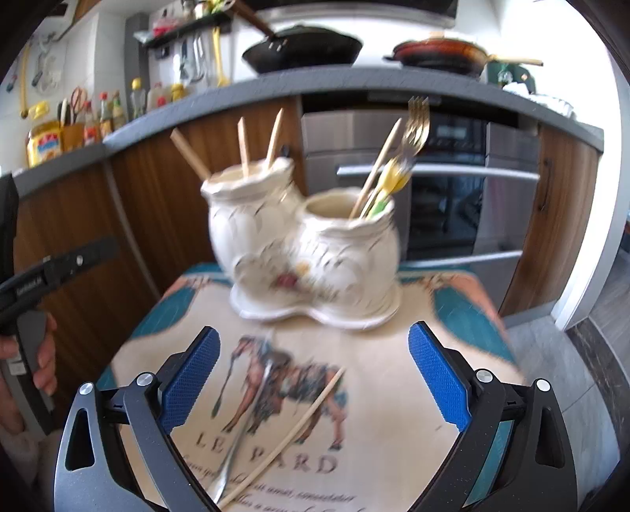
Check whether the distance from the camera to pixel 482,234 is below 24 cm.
no
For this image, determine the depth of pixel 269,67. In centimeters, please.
49.6 cm
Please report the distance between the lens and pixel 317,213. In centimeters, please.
21.9 cm
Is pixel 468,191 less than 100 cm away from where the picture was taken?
yes
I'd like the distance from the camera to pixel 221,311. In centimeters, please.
27.4 cm
